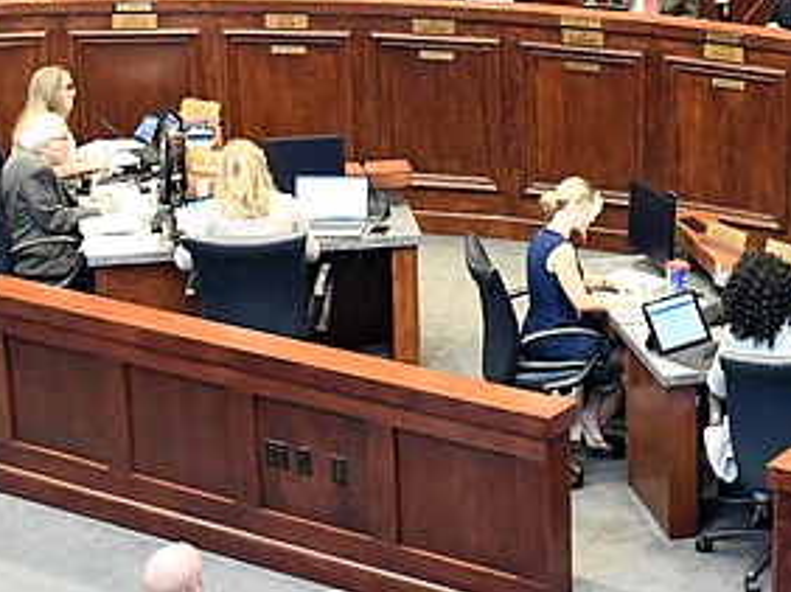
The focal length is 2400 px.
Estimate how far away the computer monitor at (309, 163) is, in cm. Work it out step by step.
Edge pixels: (267, 161), (347, 161)
Real span ≈ 34.1 cm
Span in the image = 347 - 267 = 80 px
Distance = focal length · real span / span in the image = 2400 · 34.1 / 80 = 1023.0 cm
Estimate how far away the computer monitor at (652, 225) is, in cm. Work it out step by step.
Edge pixels: (653, 187), (653, 268)
Real span ≈ 31.8 cm
Span in the image = 268 - 187 = 81 px
Distance = focal length · real span / span in the image = 2400 · 31.8 / 81 = 942.2 cm
